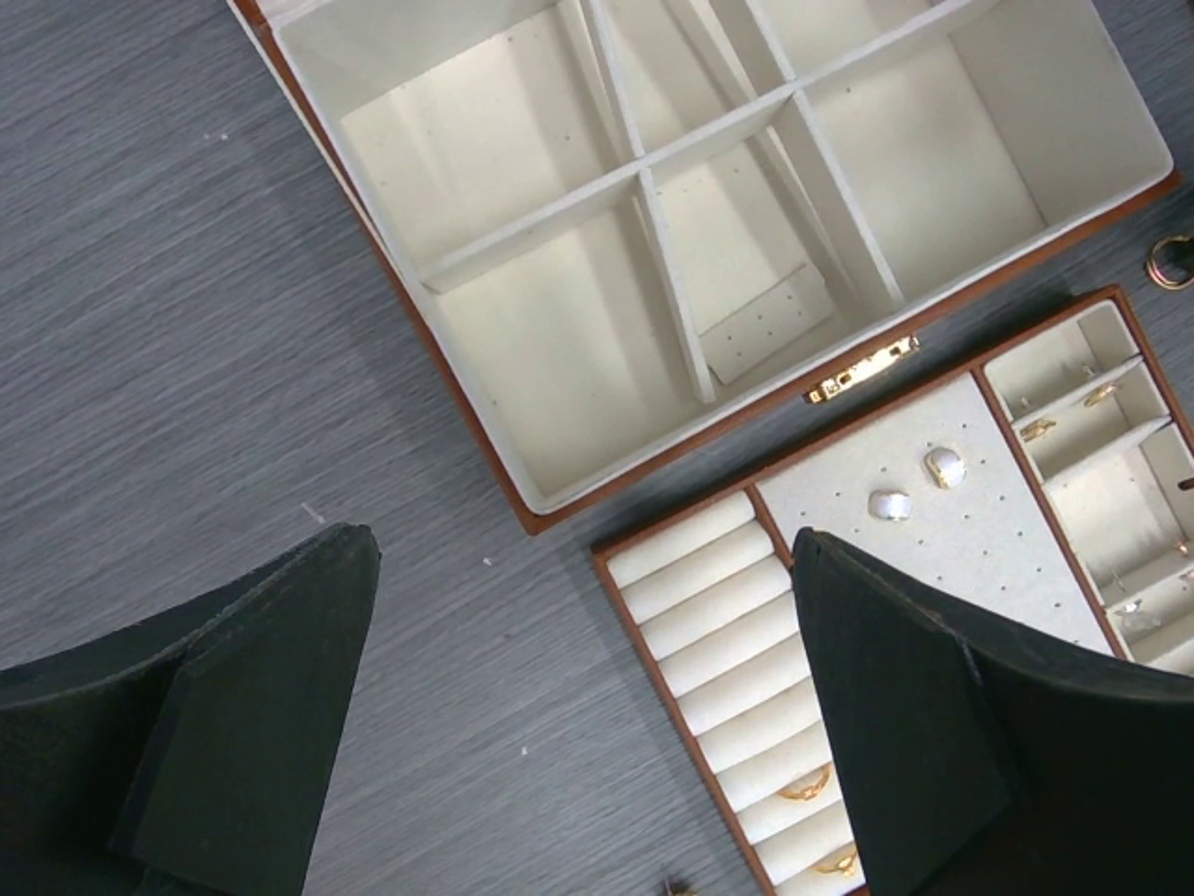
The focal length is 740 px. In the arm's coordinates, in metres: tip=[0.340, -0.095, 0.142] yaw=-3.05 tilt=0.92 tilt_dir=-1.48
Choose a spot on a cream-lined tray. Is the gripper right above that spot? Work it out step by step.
Cream-lined tray: pixel (1064, 531)
Going straight down, the gripper lands at: (581, 521)
Gap right in the image ~ 0.173 m
Gap up in the image ~ -0.005 m
Image right, in the arm's axes = (cos(yaw), sin(yaw)) = (cos(-3.05), sin(-3.05)) = (-0.996, -0.091)
Image up, in the arm's axes = (-sin(yaw), cos(yaw)) = (0.091, -0.996)
Move = gap right * image right + gap up * image up = 0.173 * (-0.996, -0.091) + (-0.005) * (0.091, -0.996) = (-0.173, -0.011) m
Goal = tip + move = (0.340, -0.095) + (-0.173, -0.011) = (0.167, -0.106) m
Distance to move = sqrt((-0.173)**2 + (-0.011)**2) = 0.173 m
Lined up (within 0.02 m)? 0.173 >= 0.02, so no
